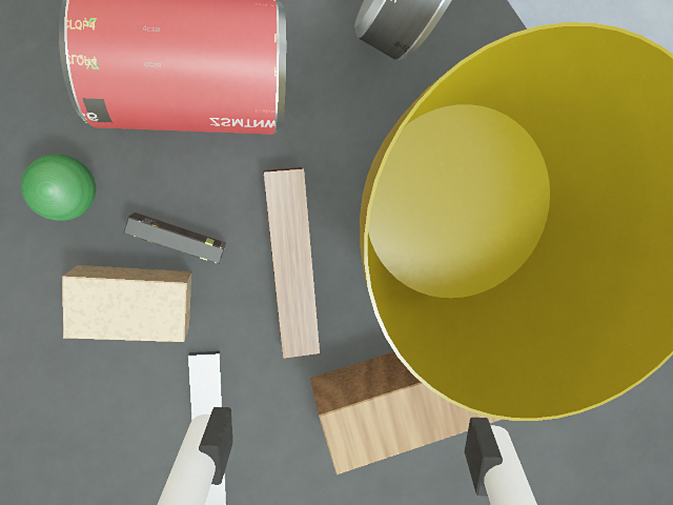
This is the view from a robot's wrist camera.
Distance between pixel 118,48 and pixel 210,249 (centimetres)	13.0 cm
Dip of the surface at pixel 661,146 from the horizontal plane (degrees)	79°
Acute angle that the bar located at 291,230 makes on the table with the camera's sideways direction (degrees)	86°
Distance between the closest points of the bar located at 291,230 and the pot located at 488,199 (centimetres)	3.6 cm
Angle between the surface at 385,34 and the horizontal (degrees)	67°
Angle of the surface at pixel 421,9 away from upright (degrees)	53°
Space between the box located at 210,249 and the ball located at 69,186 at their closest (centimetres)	2.2 cm
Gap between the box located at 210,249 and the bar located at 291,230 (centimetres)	3.0 cm
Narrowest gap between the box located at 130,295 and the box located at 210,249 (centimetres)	1.6 cm
